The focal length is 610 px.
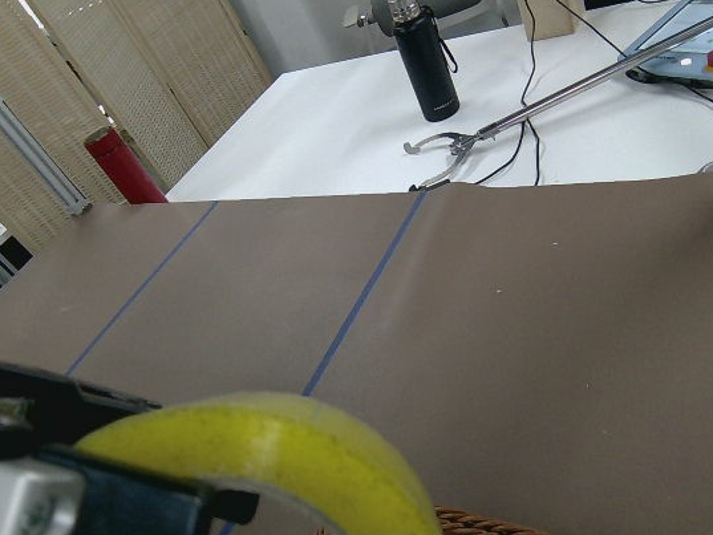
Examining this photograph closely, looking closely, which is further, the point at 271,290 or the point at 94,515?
the point at 271,290

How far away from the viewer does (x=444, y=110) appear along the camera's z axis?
113.4cm

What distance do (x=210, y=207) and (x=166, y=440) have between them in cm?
93.8

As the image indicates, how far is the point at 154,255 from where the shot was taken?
0.996 metres

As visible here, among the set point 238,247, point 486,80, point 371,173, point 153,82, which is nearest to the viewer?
point 238,247

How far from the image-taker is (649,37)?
3.361ft

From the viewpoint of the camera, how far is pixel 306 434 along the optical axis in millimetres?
134

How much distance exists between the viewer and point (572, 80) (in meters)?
1.052

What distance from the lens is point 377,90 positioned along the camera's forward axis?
1.363 metres

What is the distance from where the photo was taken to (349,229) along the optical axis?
0.812m

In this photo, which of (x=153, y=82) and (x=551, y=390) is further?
(x=153, y=82)

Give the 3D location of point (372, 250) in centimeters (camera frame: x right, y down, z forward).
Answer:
(2.0, -2.1, 75.6)

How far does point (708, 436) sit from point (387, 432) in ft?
0.837

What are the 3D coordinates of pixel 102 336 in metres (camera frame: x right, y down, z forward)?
(-0.361, 0.099, 0.880)

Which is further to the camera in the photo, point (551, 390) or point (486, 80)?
point (486, 80)

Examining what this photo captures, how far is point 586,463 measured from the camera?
1.476 ft

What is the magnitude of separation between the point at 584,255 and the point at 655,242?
0.064 metres

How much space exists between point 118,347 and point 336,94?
2.768 ft

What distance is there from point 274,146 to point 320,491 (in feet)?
4.259

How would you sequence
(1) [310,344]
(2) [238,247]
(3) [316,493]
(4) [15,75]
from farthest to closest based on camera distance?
(4) [15,75], (2) [238,247], (1) [310,344], (3) [316,493]

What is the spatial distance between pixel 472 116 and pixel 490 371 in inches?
26.59

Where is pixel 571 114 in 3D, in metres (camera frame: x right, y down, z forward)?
(0.344, -0.244, 0.976)

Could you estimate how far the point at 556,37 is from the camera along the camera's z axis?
1.189 m
